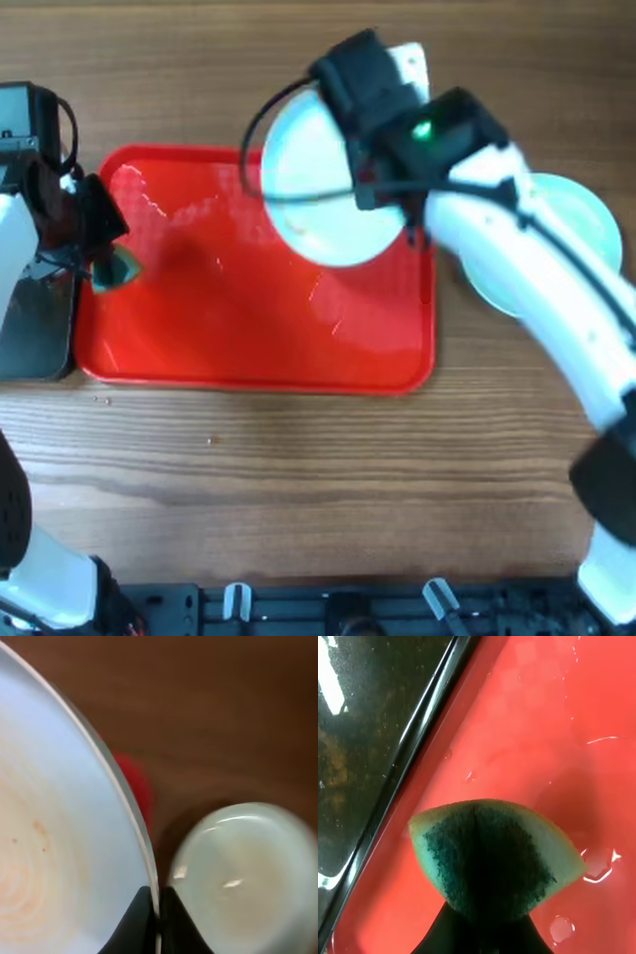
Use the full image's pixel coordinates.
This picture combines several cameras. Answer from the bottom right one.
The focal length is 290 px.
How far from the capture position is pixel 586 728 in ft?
0.607

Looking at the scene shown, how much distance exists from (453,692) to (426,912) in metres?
0.146

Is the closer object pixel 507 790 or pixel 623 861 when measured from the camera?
pixel 507 790

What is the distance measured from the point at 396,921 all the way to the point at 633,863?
17.9 cm

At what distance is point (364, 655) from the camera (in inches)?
6.18

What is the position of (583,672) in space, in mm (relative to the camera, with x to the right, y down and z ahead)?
(67, -77, 177)

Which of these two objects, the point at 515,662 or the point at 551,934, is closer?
the point at 515,662

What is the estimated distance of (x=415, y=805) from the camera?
17.9 cm

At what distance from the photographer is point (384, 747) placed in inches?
6.66

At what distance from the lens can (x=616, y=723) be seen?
0.188m

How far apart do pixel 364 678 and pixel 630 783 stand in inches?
7.24

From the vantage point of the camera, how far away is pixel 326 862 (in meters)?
0.179

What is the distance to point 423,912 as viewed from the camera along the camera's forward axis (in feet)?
0.647

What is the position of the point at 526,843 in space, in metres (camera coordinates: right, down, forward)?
(0.012, 0.012, 0.070)

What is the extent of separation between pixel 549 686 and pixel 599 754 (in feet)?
0.185

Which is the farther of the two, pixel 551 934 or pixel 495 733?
pixel 551 934

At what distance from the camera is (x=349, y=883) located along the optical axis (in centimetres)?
18.4
